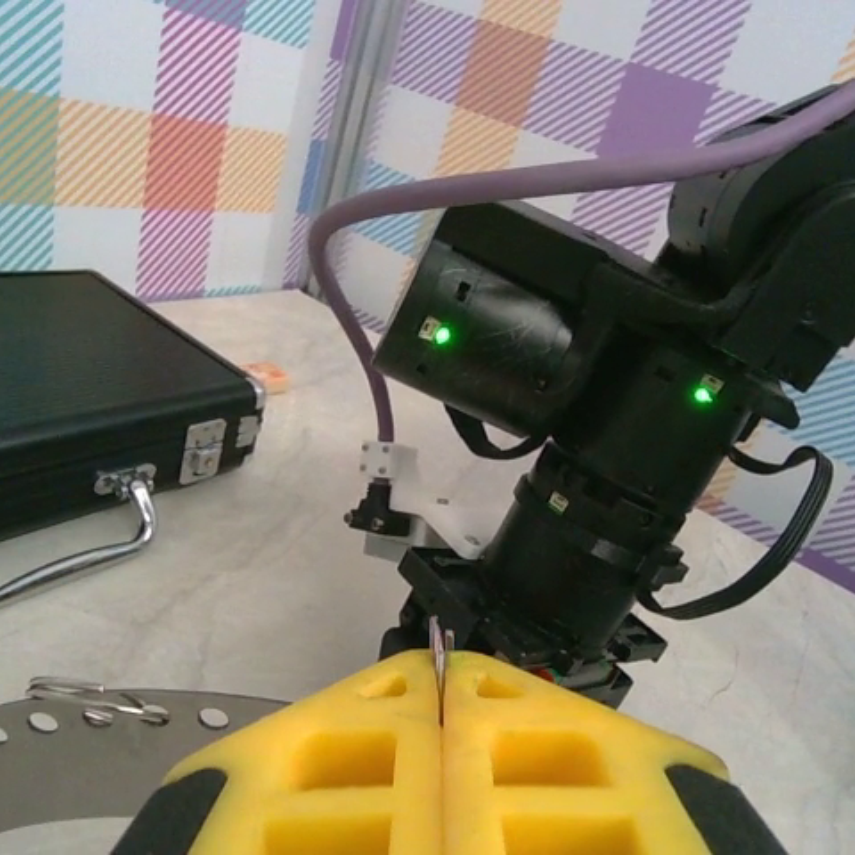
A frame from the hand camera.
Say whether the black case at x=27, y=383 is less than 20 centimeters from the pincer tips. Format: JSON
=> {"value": false}
